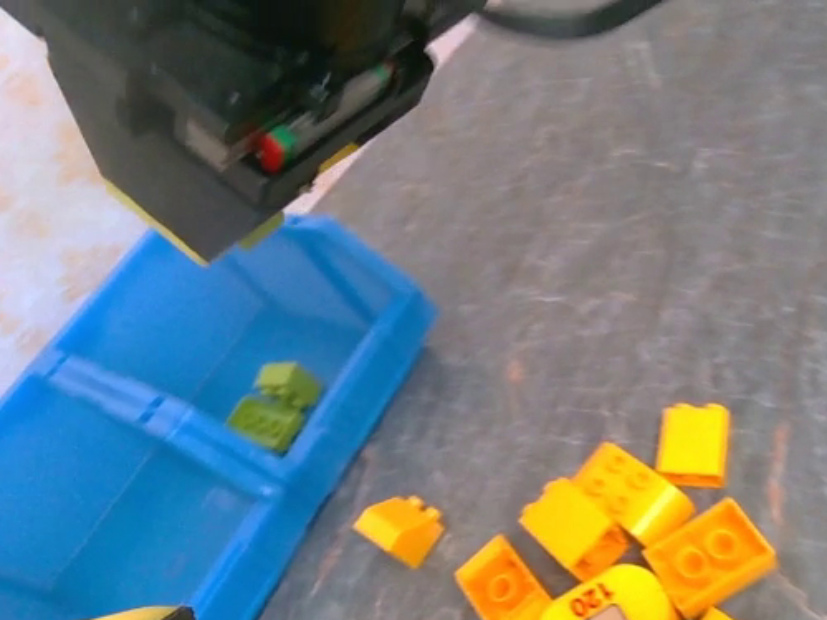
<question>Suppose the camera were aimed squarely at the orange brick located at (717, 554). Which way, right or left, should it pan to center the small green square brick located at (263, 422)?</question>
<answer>left</answer>
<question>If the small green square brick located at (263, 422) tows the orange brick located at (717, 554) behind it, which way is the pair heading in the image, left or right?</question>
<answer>left</answer>
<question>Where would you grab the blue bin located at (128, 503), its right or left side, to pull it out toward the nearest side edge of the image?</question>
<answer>left</answer>
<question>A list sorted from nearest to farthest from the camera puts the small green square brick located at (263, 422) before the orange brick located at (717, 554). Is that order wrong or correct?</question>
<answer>wrong</answer>
